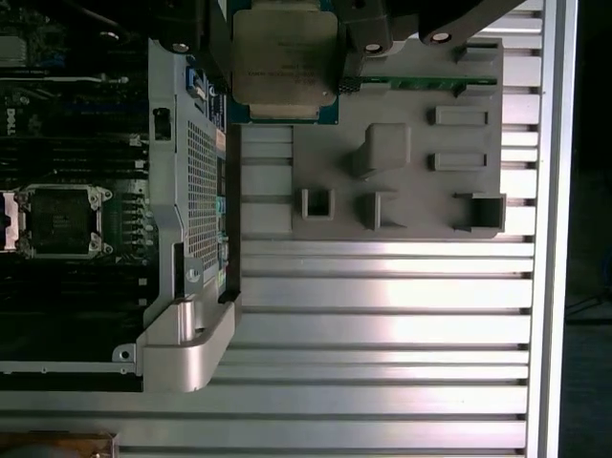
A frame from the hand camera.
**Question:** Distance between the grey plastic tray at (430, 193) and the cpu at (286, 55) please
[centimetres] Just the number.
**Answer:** 28.5

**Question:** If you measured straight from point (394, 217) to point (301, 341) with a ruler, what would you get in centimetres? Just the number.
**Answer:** 16.7

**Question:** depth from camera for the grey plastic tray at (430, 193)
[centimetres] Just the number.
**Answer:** 39.8

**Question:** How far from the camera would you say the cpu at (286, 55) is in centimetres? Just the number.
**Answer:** 15.1

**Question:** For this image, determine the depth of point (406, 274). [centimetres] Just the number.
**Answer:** 41.1

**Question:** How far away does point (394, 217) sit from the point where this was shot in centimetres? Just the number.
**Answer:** 39.9

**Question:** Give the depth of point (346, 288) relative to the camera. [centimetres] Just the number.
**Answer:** 40.9

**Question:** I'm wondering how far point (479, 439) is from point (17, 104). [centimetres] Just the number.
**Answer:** 60.4

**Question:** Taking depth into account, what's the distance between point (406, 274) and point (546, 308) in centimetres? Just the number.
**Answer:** 16.3

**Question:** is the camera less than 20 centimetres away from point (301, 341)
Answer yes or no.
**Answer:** No.

